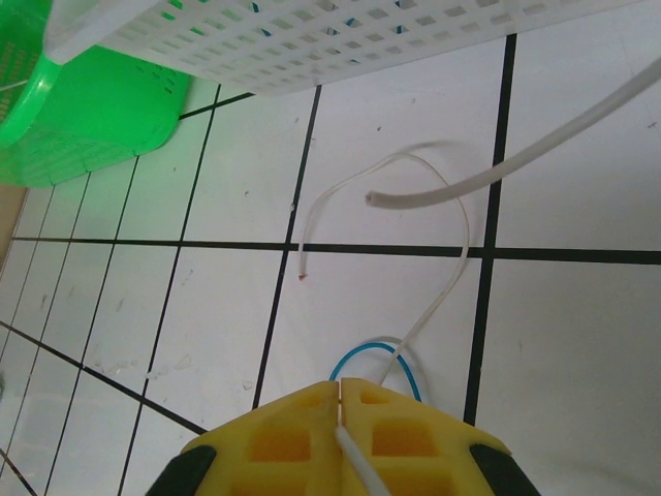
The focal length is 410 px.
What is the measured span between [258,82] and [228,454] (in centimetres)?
19.0

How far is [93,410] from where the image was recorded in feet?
0.94

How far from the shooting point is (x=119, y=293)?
30.3 centimetres

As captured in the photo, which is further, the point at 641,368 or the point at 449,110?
the point at 449,110

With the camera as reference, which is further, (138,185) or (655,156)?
(138,185)

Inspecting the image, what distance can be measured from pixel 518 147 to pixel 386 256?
63 mm

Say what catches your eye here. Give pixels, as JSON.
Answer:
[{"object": "thin white cable", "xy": [466, 237]}]

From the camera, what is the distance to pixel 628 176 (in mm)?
121

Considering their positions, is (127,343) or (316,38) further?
(127,343)

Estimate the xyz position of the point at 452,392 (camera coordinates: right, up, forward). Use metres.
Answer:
(0.042, -0.047, 0.138)

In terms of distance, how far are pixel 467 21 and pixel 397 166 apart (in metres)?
0.06

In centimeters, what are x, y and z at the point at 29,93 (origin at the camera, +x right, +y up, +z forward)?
(-16.2, 8.6, 21.8)

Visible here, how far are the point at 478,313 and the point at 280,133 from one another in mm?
149

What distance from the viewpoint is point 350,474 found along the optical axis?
57 millimetres

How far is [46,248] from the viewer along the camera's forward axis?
1.411 ft

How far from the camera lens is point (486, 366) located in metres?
0.13

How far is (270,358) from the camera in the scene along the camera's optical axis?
0.19 metres

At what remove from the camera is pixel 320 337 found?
178 mm
